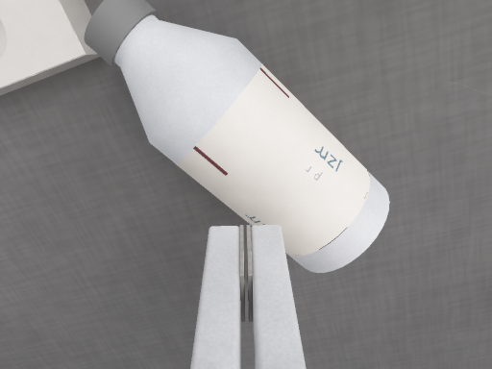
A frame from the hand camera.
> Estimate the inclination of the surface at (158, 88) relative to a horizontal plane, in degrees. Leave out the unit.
31
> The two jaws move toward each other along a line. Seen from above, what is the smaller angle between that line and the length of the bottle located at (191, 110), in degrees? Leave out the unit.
44
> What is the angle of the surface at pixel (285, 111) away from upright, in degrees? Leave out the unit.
37
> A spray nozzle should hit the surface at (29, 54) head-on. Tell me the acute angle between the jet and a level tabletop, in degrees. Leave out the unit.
90
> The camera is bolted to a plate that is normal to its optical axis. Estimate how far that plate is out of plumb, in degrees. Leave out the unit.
66
